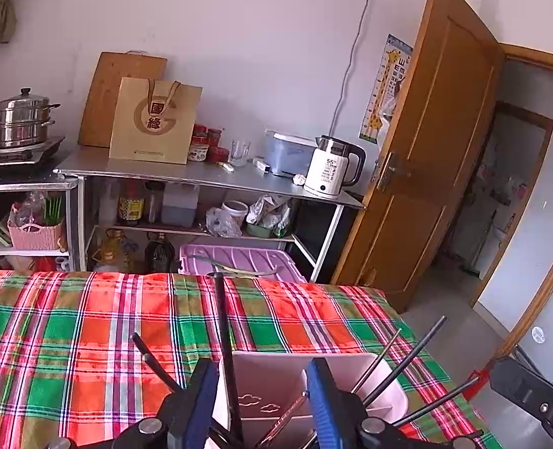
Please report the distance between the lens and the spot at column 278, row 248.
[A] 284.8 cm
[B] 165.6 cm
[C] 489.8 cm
B

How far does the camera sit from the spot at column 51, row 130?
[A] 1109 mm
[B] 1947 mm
A

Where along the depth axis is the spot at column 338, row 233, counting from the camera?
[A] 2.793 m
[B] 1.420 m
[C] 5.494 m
B

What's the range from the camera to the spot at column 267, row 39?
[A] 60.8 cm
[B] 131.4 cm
B

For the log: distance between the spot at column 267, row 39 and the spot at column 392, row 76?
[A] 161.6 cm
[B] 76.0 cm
B

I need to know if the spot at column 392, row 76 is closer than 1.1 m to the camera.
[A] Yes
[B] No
B

